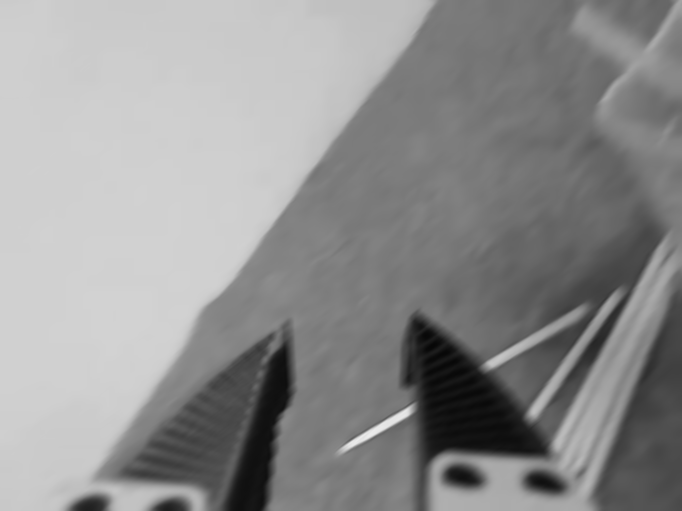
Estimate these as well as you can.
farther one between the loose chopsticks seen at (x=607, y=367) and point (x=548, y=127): Point (x=548, y=127)
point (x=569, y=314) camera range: 277 mm
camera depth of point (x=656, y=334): 249 mm
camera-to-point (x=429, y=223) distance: 348 mm
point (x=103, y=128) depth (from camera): 421 mm
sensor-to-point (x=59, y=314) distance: 497 mm
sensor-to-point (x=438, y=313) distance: 319 mm
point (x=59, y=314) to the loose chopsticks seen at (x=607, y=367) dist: 486 mm
